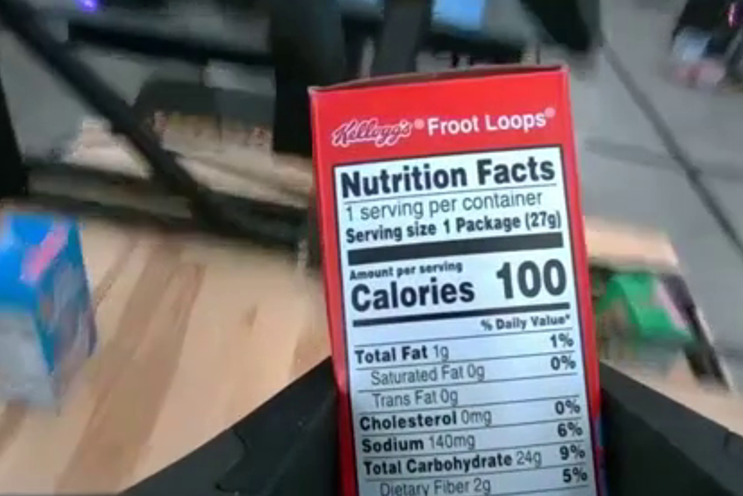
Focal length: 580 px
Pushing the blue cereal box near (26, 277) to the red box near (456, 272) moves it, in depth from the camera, closer
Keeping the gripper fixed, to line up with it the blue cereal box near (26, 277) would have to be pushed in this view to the right.
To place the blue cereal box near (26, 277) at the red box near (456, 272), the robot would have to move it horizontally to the right in the image.
